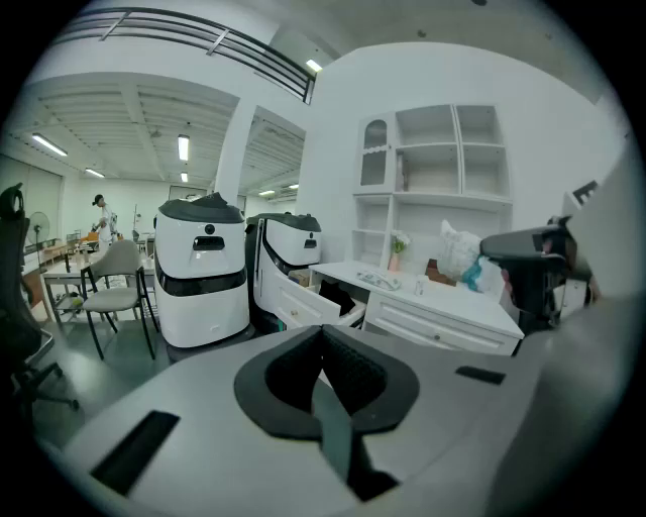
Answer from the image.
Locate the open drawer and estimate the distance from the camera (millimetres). (303, 301), 571 millimeters
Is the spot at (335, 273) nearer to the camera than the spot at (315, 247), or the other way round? spot at (335, 273)
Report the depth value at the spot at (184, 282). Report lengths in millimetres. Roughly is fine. 611
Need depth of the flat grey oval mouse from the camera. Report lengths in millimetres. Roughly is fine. flat grey oval mouse not found
